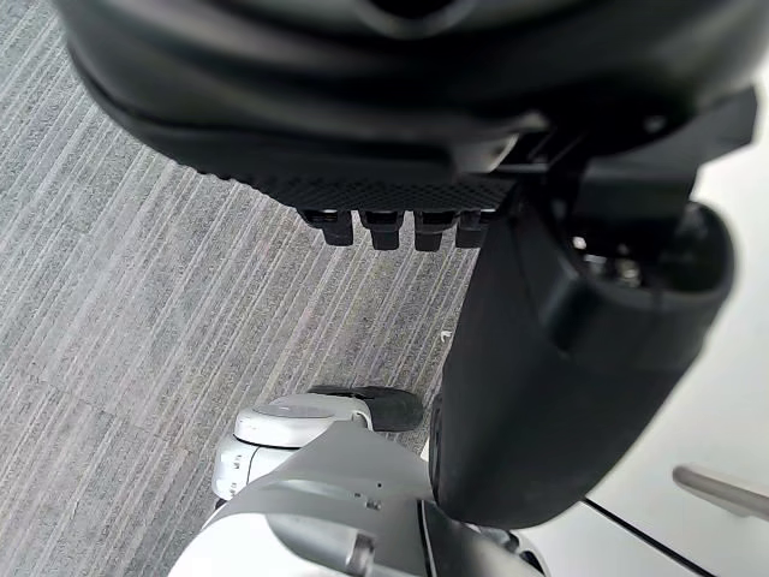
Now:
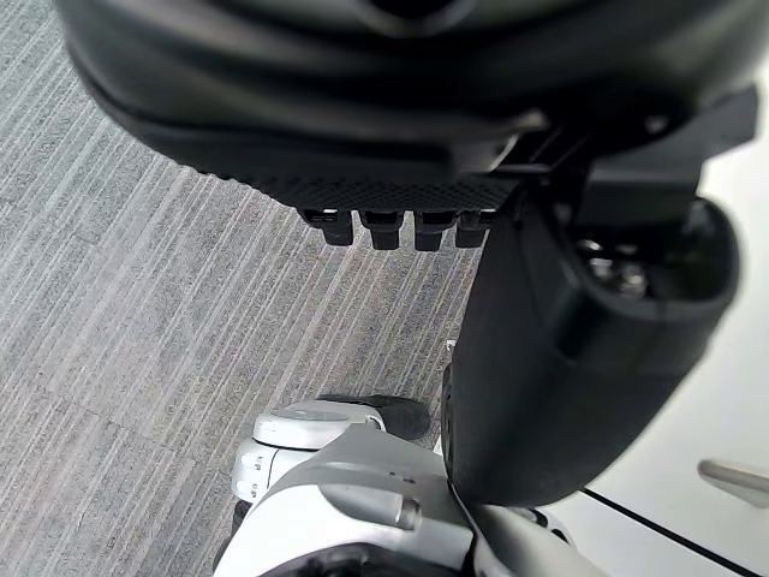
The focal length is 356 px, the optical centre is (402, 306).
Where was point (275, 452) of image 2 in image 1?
[255, 451]
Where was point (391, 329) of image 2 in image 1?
[384, 320]
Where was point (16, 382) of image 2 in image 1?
[9, 372]
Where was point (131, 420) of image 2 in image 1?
[124, 410]
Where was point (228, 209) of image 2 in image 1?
[219, 197]
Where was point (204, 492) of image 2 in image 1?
[198, 481]
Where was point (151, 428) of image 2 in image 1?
[145, 418]
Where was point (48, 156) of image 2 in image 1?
[37, 144]
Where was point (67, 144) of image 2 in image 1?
[56, 131]
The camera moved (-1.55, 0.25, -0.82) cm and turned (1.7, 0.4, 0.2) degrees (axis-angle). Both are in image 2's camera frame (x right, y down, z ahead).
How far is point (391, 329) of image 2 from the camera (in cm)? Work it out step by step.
Same point in image 1: (384, 320)
Lens distortion: small
Without the rotation = (384, 320) rotated by (-1.7, -0.4, -0.2) degrees = (382, 331)
Shift in x = 382 - 391 = -9 px, too small to triangulate
Estimated depth: about 62.1 cm
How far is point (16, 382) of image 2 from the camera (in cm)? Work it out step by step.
Same point in image 1: (9, 372)
Lens distortion: too large to triangulate
Estimated depth: about 55.5 cm
